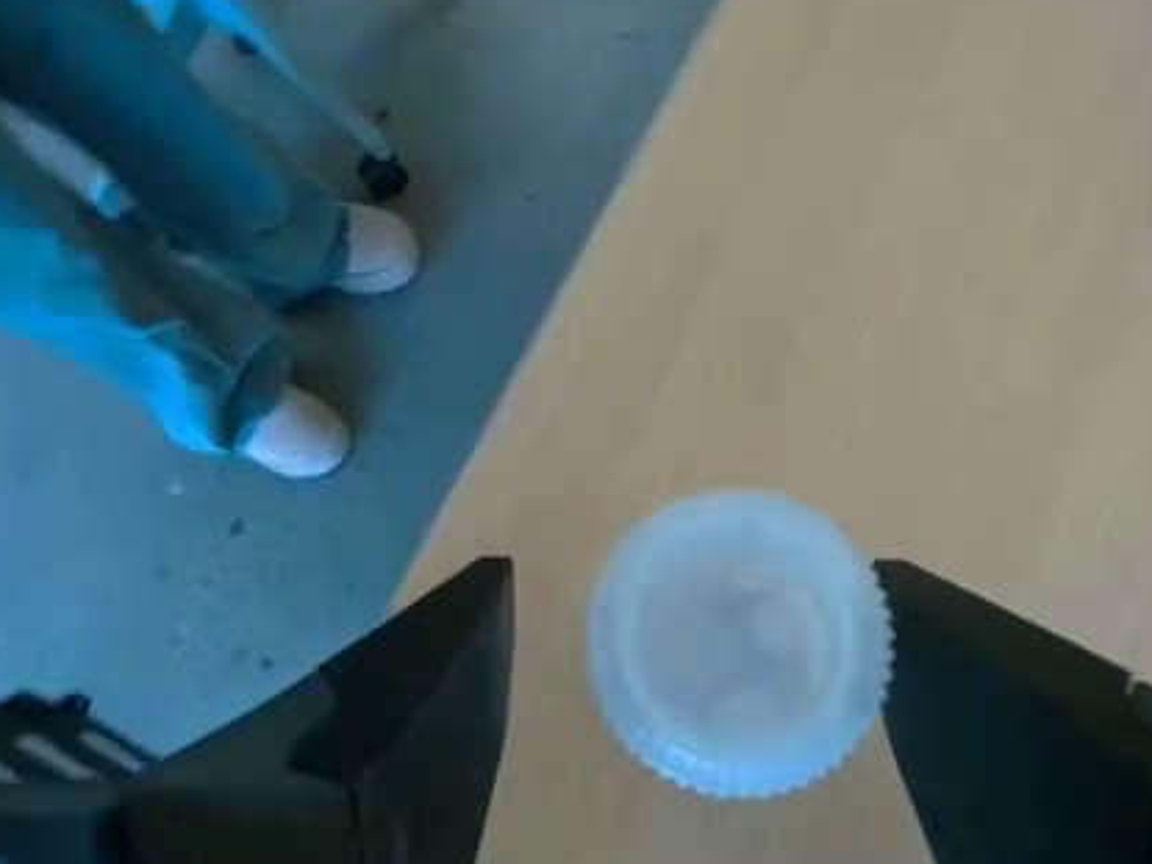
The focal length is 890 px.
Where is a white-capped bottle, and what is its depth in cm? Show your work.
Position in the image: (734, 643)
Endpoints: (739, 490), (739, 798)
Apparent size = 798 - 490 = 308 px
Actual size ≈ 3.2 cm
Depth = focal length * actual size / apparent size = 890 * 3.2 / 308 = 9.2 cm
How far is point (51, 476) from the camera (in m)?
1.177
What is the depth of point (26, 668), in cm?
110.7
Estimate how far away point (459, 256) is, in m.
1.189
